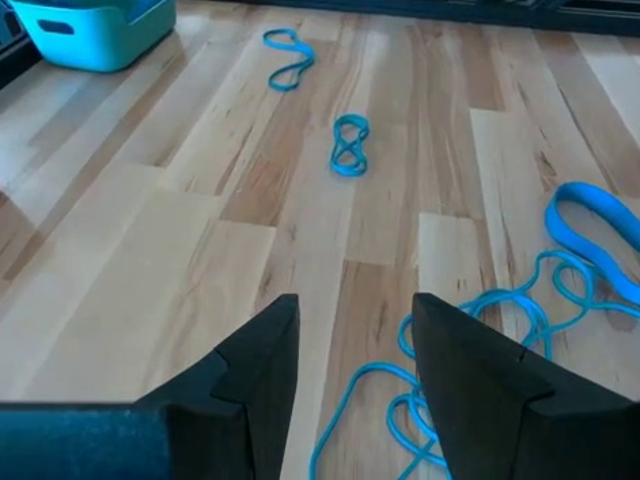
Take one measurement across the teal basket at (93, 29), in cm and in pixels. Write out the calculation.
Actual span ≈ 12.7 cm
Edge pixels: (27, 31), (169, 31)
Apparent span = 169 - 27 = 142 px
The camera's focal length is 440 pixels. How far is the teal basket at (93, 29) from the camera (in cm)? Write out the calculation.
Distance from the camera = focal length * actual span / apparent span = 440 * 12.7 / 142 = 39.4 cm
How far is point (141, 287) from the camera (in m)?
0.240
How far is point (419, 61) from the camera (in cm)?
44.1
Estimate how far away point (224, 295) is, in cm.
23.8
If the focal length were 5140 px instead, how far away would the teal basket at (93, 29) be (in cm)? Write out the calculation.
Distance from the camera = focal length * actual span / apparent span = 5140 * 12.7 / 142 = 459.7 cm
